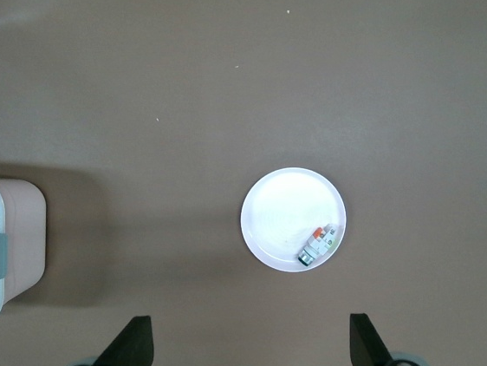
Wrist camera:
Question: quick q: the pink-white plate at [280, 216] or the whitish-grey component, which is smaller in real life?
Answer: the whitish-grey component

Question: the move from the whitish-grey component at [316, 245] to the pink-white plate at [280, 216] in camera left/right, up/down, forward/back? (in millimetres)
Answer: left by 62 mm, up by 49 mm, forward by 25 mm

